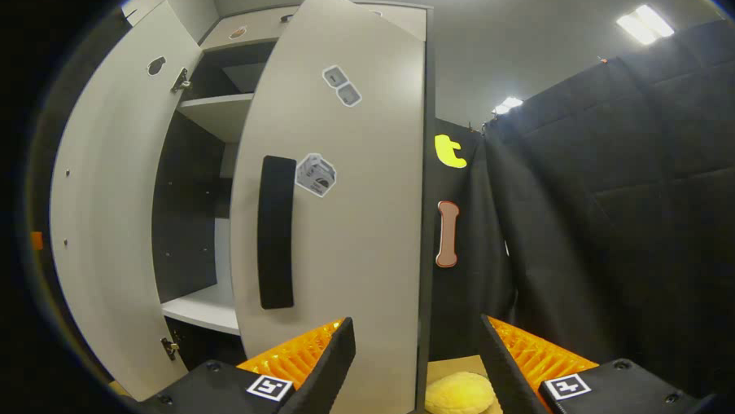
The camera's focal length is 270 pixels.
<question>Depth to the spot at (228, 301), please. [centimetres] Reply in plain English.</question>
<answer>The spot at (228, 301) sits 49.1 cm from the camera.</answer>
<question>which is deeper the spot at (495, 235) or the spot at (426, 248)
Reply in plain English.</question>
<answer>Comparing how far the spot at (495, 235) and the spot at (426, 248) are from the camera, the farther is the spot at (495, 235).</answer>
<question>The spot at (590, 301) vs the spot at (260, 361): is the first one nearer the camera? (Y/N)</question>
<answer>N</answer>
